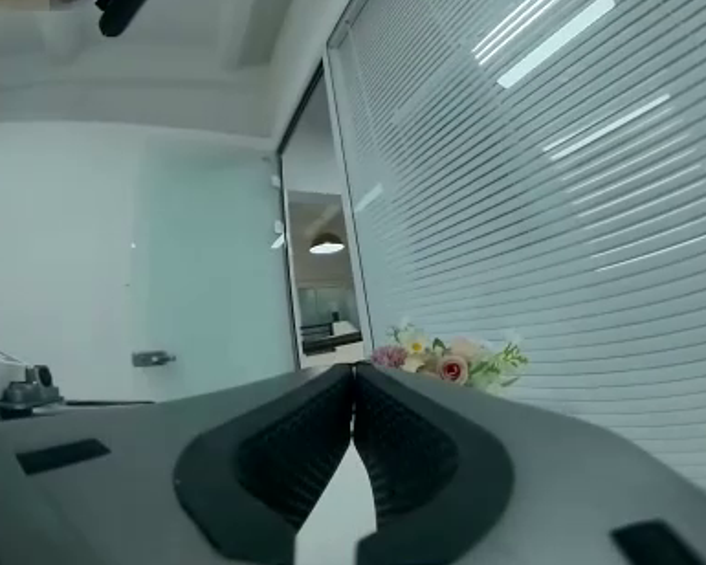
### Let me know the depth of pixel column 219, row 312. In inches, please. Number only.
60.5

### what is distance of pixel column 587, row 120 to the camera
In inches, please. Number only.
12.4

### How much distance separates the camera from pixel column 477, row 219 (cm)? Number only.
54.0

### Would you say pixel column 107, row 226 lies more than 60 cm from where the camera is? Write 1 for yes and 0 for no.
1

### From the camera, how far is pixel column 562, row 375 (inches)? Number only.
16.4

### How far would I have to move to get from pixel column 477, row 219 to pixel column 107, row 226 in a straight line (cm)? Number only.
183.9

